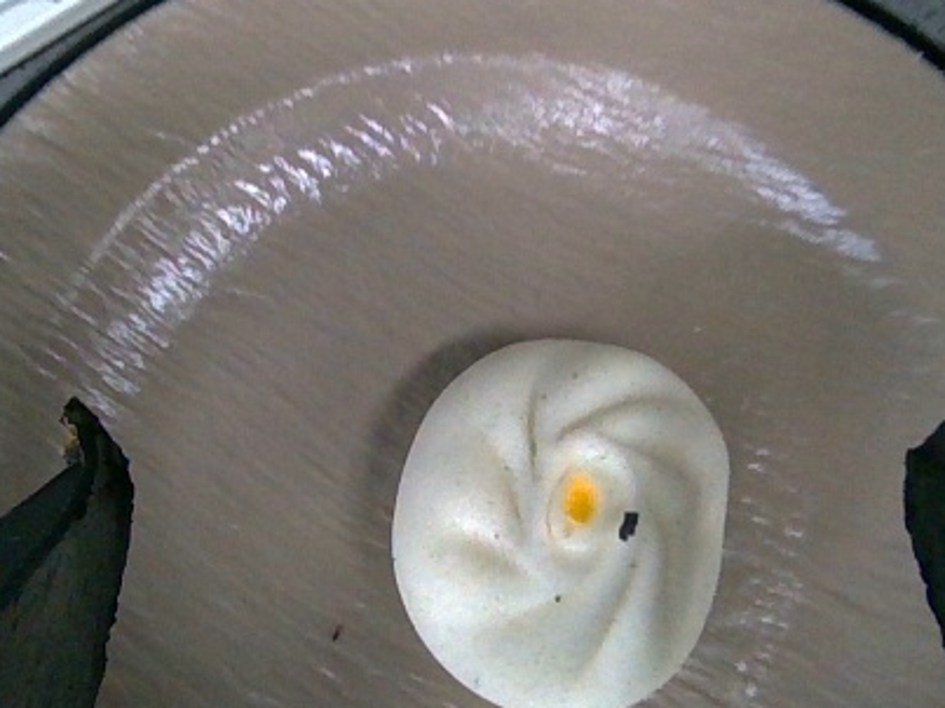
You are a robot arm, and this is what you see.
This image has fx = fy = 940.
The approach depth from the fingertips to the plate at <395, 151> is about 9.9 cm.
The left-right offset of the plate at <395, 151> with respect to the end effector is 1.4 cm to the left.
